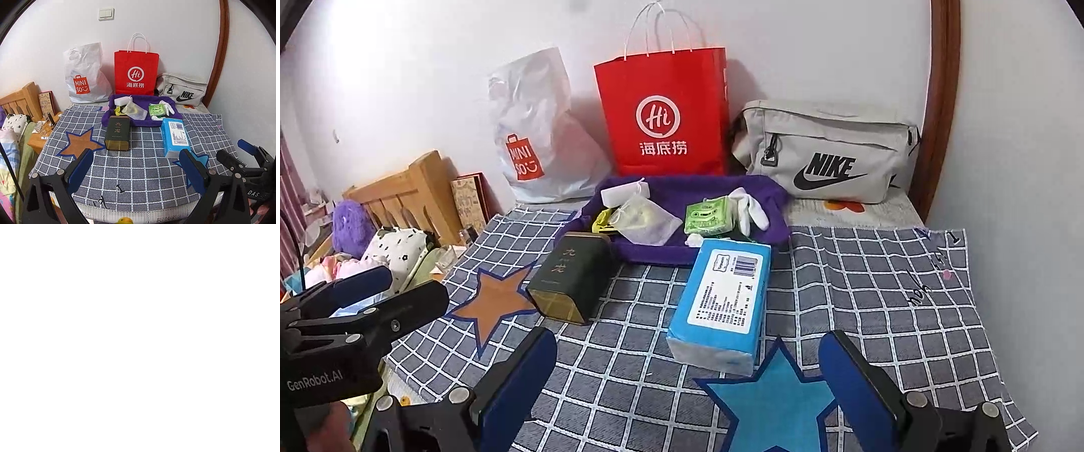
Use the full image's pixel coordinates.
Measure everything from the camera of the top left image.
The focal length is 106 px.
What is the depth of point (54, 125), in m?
0.619
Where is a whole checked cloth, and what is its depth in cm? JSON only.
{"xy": [138, 165], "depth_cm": 32.2}
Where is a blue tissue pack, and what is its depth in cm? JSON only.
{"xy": [177, 138], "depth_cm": 34.7}
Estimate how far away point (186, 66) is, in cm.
60.2
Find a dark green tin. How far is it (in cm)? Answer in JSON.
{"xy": [118, 132], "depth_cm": 34.0}
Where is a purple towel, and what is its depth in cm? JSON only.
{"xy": [138, 122], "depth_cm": 43.6}
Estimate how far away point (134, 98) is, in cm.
58.5
